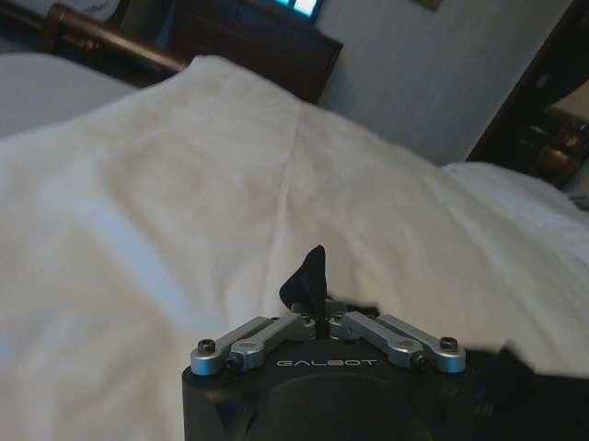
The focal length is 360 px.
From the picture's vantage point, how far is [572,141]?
2.053m

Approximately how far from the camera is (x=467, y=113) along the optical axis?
3.245 metres

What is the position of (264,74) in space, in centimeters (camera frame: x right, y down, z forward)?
(-23.2, -109.3, 263.0)

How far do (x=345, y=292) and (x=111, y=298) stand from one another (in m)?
0.202

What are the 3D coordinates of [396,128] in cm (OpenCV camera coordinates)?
(90.5, -88.4, 329.9)

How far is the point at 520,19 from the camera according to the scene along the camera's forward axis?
2.904m

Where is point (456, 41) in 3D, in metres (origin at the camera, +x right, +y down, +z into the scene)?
(1.312, -1.513, 2.971)

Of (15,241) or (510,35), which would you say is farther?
(510,35)

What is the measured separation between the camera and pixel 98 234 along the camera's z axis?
0.278 meters

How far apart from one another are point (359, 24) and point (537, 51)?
1507 mm

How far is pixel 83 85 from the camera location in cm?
102.9

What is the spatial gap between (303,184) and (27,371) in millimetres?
409

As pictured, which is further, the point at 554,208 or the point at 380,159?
the point at 554,208

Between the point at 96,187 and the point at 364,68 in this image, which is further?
the point at 364,68

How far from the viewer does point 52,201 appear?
0.950 ft

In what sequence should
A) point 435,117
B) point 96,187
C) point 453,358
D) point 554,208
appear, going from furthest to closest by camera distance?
point 435,117 → point 554,208 → point 96,187 → point 453,358

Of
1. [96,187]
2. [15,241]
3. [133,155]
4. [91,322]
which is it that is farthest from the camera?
[133,155]

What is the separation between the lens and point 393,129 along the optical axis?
3303mm

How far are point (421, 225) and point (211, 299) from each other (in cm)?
44.6

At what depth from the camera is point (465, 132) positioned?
332.5cm

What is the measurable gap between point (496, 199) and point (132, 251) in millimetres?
1176

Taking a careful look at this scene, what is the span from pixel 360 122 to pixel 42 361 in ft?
10.892

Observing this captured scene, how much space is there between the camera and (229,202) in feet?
1.309
